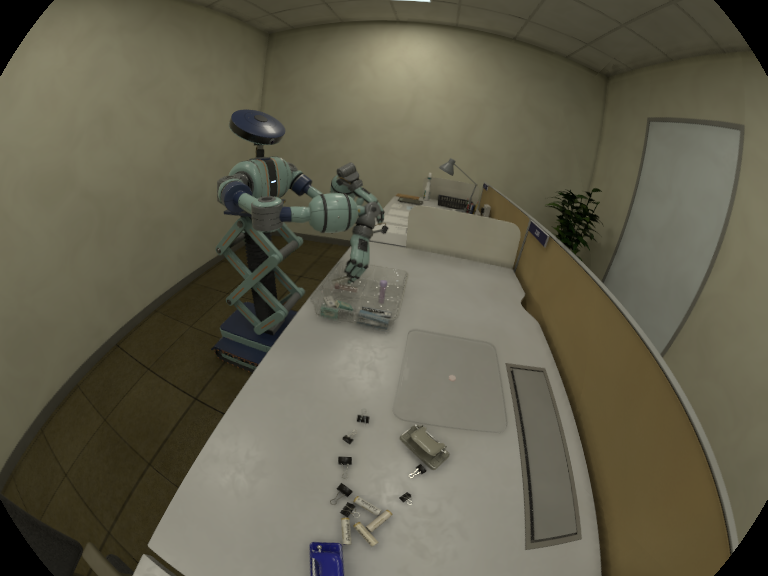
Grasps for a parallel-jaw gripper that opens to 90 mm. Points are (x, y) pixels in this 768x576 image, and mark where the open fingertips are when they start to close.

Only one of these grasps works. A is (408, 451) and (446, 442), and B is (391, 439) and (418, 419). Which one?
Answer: A

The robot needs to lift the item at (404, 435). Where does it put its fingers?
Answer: [[408, 455], [436, 438]]

